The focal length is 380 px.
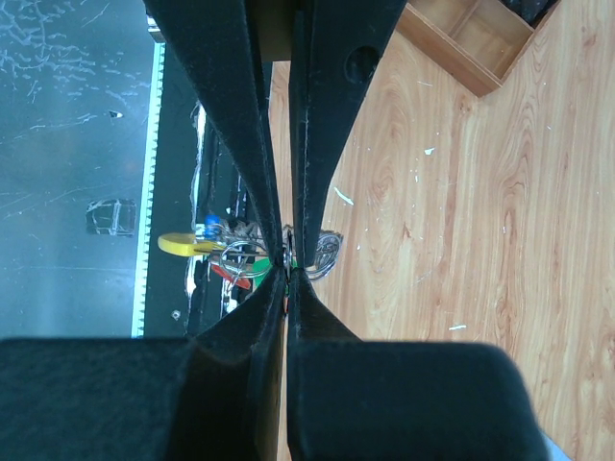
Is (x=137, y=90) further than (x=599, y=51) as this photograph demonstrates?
No

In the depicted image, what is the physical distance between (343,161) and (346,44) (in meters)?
0.428

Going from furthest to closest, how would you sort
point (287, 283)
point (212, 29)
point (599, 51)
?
point (599, 51), point (287, 283), point (212, 29)

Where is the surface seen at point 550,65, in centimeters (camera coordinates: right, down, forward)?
(36.0, -23.8, 54.2)

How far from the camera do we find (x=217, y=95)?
0.087m

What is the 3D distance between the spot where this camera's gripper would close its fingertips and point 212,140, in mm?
371

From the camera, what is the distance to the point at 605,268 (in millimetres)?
560

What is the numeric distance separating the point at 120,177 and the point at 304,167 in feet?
1.400

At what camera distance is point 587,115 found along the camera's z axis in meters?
0.551

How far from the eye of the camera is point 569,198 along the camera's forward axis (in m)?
0.550

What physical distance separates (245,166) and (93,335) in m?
0.462

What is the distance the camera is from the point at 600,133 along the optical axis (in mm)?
555

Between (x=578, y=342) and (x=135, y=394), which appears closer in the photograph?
(x=135, y=394)

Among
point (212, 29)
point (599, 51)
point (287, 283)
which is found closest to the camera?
point (212, 29)

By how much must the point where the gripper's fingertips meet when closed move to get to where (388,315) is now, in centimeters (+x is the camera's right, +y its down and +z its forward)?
(12.3, 10.1, 36.7)

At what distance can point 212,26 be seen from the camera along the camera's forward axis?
0.074 meters

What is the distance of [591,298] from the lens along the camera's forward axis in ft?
1.831

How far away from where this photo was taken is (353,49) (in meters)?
0.082

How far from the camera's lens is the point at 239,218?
48.7cm

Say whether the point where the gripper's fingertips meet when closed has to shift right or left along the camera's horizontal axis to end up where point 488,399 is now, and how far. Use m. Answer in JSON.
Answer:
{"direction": "right", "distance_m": 0.022}

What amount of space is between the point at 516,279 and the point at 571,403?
0.211 metres

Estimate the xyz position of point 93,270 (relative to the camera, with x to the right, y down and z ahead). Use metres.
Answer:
(-0.263, 0.053, 0.462)

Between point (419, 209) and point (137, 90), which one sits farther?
point (419, 209)

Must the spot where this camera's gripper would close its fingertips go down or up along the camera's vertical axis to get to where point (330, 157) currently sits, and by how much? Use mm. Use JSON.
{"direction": "up", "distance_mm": 40}

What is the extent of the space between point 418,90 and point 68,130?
0.457 meters

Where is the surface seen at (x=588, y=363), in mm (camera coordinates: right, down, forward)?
(430, 205, 560)

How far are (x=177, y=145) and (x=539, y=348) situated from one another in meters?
0.587
